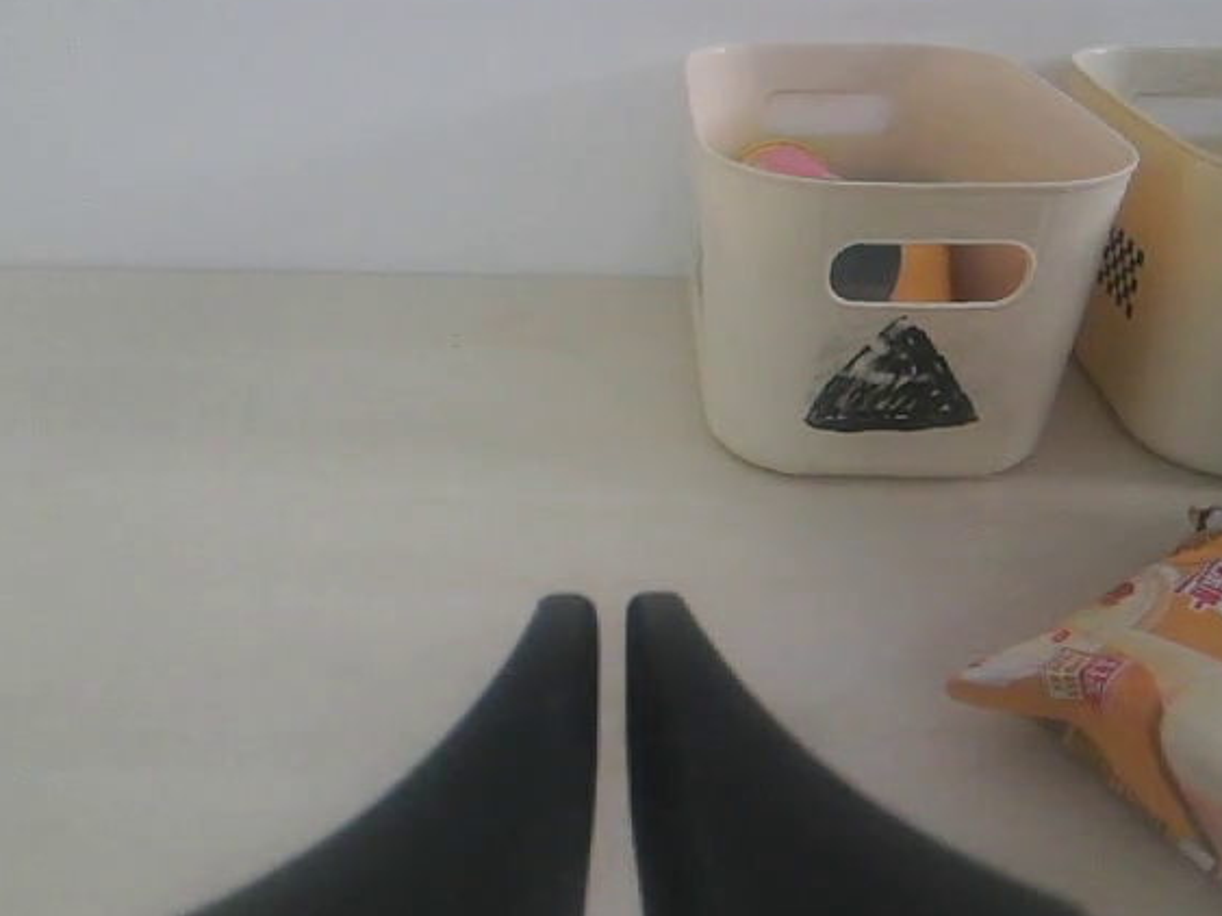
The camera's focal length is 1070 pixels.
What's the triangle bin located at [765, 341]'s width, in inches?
My estimate is 6.5 inches.
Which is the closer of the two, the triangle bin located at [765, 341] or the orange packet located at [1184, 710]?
Should be the orange packet.
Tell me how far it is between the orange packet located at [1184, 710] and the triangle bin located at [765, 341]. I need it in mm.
My estimate is 210 millimeters.
